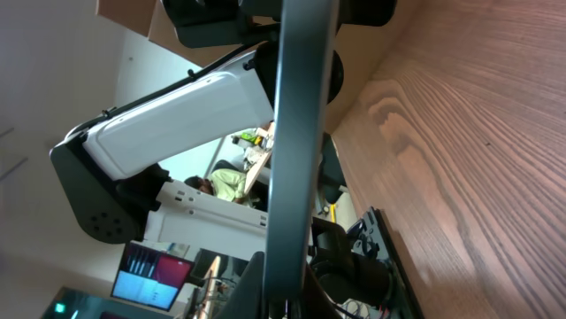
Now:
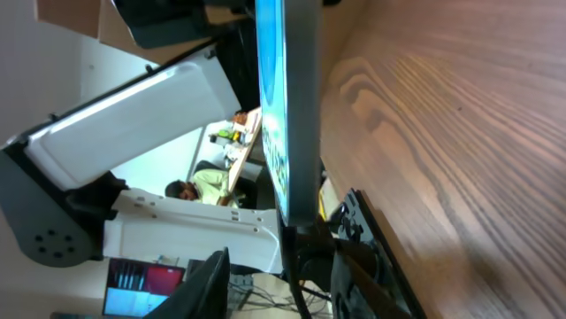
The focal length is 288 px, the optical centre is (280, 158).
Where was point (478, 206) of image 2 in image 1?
[497, 240]
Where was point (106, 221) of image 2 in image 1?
[150, 211]
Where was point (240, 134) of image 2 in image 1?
[262, 138]
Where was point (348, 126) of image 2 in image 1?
[374, 146]
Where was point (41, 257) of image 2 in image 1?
[95, 234]
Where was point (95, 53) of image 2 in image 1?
[137, 46]
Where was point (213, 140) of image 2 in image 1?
[235, 141]
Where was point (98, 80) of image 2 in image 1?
[136, 72]
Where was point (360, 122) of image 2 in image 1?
[386, 144]
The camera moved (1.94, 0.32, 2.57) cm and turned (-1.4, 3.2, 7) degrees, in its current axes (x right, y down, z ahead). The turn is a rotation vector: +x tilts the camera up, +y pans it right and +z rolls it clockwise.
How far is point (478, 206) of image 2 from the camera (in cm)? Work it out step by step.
In image 1: (497, 240)
Lens distortion: small
Without the rotation = (497, 240) rotated by (1.4, -3.2, -7) degrees = (479, 205)
Disparity in x = 479 - 478 = 1 px, too small to triangulate
Depth by eye ≈ 30.8 cm
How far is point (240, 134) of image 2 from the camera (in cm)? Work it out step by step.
In image 1: (262, 138)
Lens distortion: small
Without the rotation = (262, 138) rotated by (1.4, -3.2, -7) degrees = (243, 134)
Disparity in x = 243 - 240 = 3 px, too small to triangulate
Depth by eye ≈ 228.5 cm
